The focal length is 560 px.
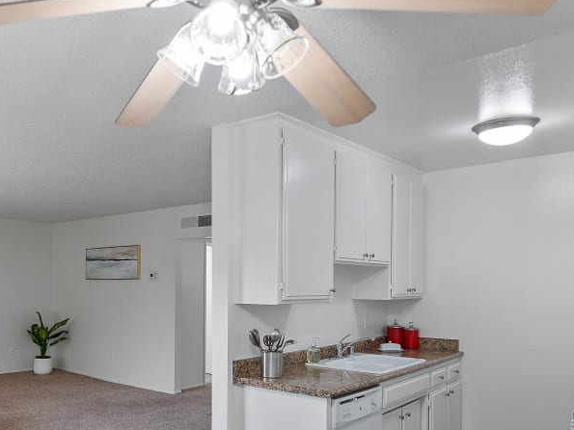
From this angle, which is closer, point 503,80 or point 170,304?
point 503,80

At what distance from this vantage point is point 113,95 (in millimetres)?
2714

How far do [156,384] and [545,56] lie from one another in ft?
19.0

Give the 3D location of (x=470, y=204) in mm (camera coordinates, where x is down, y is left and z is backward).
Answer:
(-63, -1398, -4740)

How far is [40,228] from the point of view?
27.2 ft

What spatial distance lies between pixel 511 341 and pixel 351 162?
187cm

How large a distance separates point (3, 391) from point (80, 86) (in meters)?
5.27

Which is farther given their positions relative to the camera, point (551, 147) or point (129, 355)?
point (129, 355)

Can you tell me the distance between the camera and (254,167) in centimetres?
324

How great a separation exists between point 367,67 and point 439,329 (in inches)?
114

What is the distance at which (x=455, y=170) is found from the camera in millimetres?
4817

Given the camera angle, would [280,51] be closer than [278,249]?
Yes

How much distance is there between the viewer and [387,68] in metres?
2.53

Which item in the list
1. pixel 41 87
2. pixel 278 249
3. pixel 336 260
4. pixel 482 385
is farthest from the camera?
pixel 482 385

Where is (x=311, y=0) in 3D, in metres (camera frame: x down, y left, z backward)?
(-0.45, -0.04, -1.24)

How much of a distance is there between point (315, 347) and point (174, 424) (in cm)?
213

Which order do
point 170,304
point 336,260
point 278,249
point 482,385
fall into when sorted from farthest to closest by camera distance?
point 170,304, point 482,385, point 336,260, point 278,249

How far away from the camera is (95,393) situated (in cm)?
642

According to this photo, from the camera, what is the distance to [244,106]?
3.01 meters

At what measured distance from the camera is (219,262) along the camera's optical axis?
3.18m

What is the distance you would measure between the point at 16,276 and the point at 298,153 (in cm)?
624

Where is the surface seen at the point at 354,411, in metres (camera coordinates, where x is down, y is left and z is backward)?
(1.06, -0.35, -3.05)

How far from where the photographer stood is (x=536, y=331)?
4.39 meters
